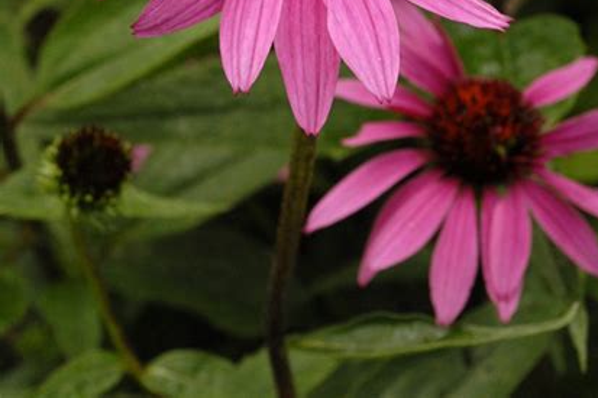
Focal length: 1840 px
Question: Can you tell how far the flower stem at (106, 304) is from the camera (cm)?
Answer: 43.3 centimeters

